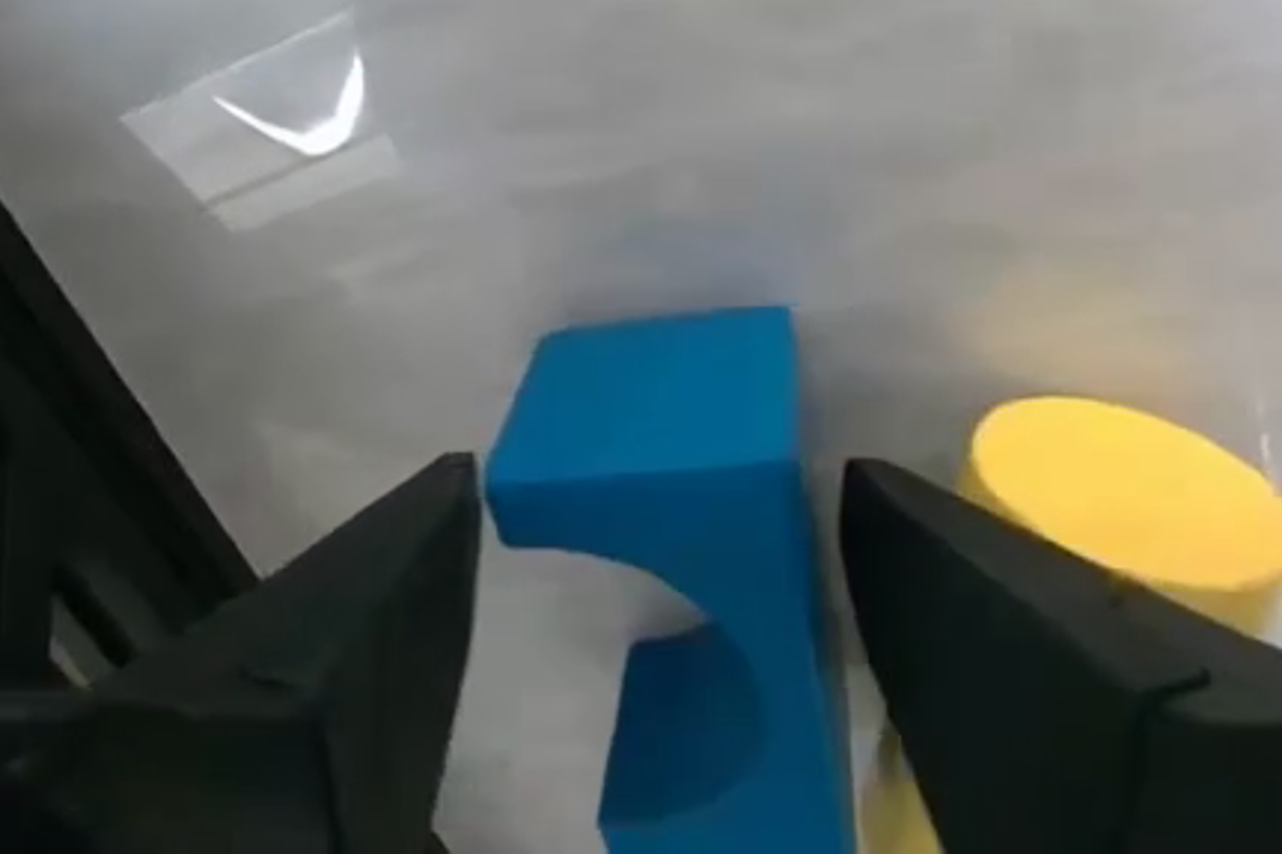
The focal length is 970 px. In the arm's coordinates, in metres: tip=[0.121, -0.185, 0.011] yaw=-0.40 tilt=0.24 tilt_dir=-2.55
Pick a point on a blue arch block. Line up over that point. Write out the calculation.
Blue arch block: at (664, 513)
Spot straight below the gripper: (666, 495)
Offset right in the image: about 0.001 m
Offset up in the image: about 0.009 m
Image right, in the arm's axes = (cos(yaw), sin(yaw)) = (cos(-0.40), sin(-0.40)) = (0.921, -0.389)
Image up, in the arm's axes = (-sin(yaw), cos(yaw)) = (0.389, 0.921)
Move = offset right * image right + offset up * image up = 0.001 * (0.921, -0.389) + 0.009 * (0.389, 0.921) = (0.004, 0.008) m
Goal = tip + move = (0.121, -0.185) + (0.004, 0.008) = (0.125, -0.177) m
Distance to move = sqrt(0.004^2 + 0.008^2) = 0.009 m
Lined up already (within 0.02 m)? 0.009 < 0.02, so yes
